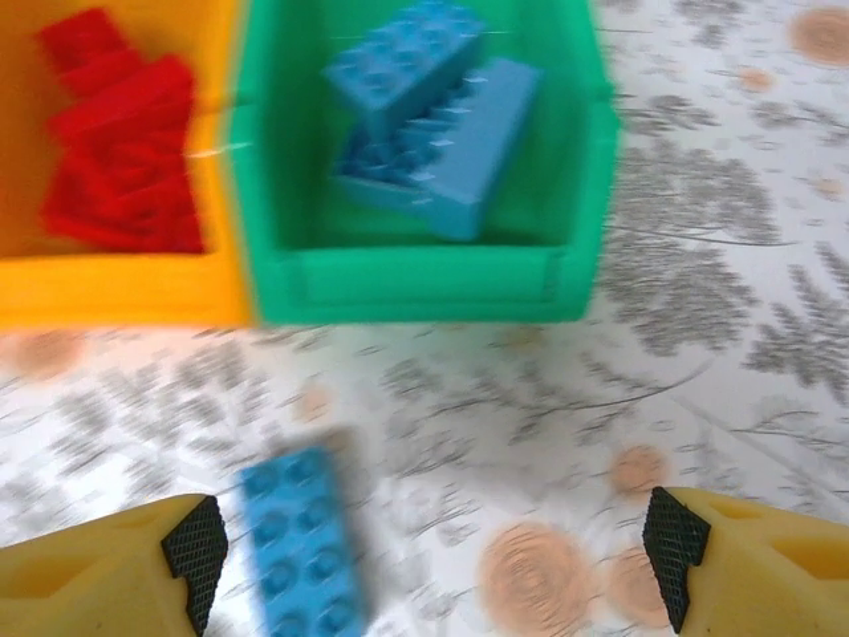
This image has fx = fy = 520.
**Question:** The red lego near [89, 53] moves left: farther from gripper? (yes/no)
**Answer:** Yes.

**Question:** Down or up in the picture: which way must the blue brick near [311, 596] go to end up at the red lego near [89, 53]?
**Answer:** Up.

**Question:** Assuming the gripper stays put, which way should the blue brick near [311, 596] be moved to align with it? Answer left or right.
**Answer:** Right.

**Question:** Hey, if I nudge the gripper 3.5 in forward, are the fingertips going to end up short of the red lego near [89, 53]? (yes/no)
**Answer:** Yes.

